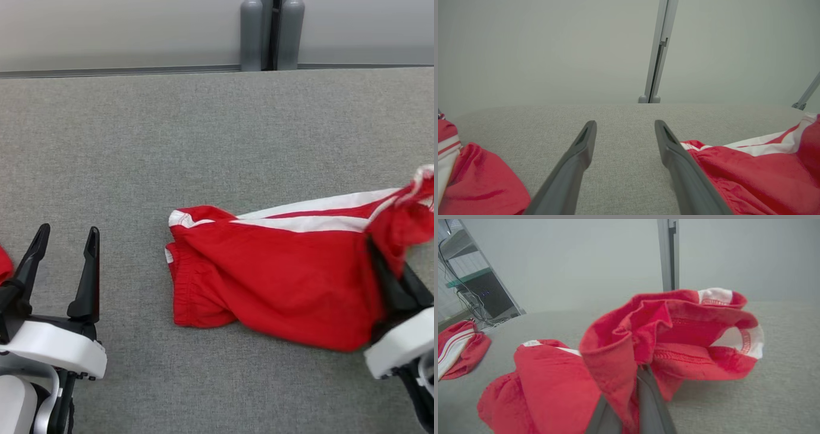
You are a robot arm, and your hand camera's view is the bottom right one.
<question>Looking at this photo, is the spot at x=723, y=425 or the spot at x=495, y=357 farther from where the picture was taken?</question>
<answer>That's the spot at x=495, y=357.</answer>
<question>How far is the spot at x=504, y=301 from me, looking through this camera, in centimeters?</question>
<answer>It's 185.9cm away.</answer>
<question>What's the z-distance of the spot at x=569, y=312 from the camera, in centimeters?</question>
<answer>Close to 42.4cm.</answer>
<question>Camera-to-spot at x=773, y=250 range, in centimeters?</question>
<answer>43.5cm, roughly.</answer>
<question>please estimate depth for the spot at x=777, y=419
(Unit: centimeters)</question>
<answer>Roughly 11.9cm from the viewpoint.</answer>
